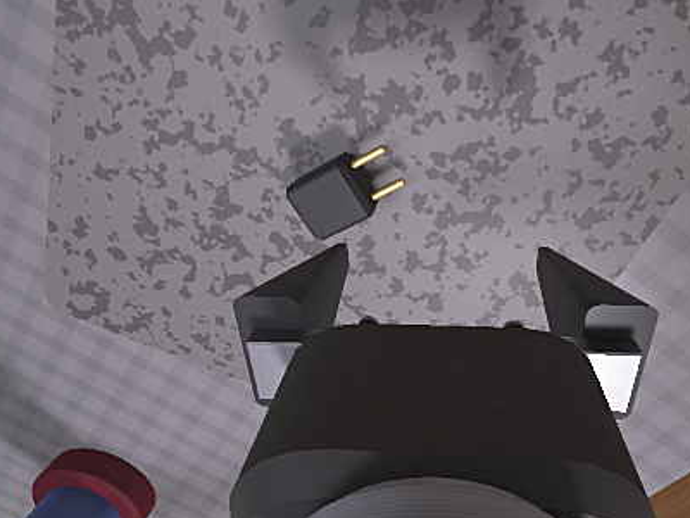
Taking depth into account, what's the distance between the charger at (337, 194) and the spot at pixel (188, 85)?
Options: 20.3 cm | 13.9 cm | 6.5 cm | 9.5 cm
9.5 cm
Give me the range from the camera to the charger at (337, 194).
Options: 39.9 cm | 11.4 cm | 6.1 cm | 21.4 cm
21.4 cm
In this photo, does the spot at pixel (142, 42) lie less than 10 cm from the point the shot was taken from?
Options: No | Yes
No
